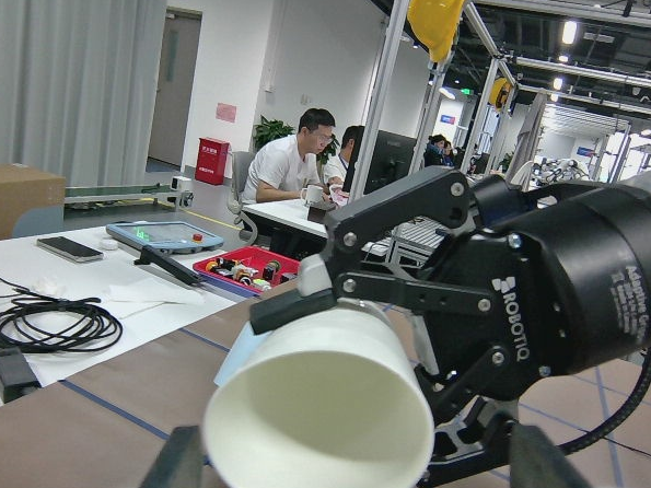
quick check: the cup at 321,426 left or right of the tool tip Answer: left
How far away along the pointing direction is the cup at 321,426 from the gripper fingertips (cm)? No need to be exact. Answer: 4
